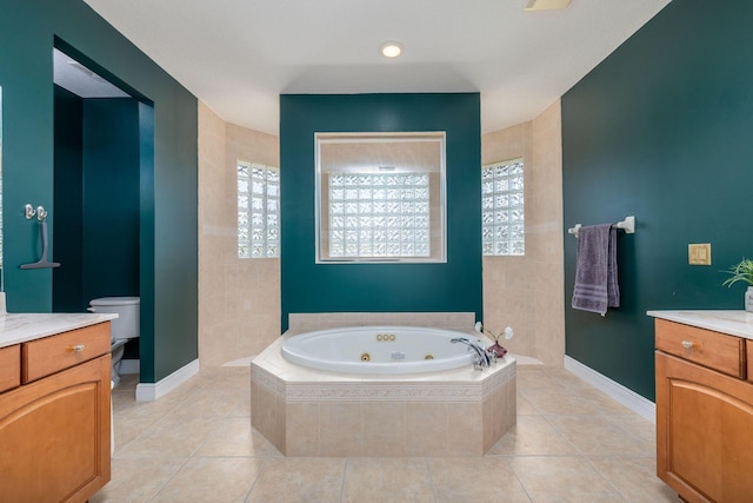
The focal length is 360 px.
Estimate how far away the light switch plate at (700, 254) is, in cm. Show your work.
Endpoints: (687, 254), (711, 254)
Actual span ≈ 12.7 cm
Span in pixels = 711 - 687 = 24 px
Depth = focal length × actual span / span in pixels = 360 × 12.7 / 24 = 190.5 cm
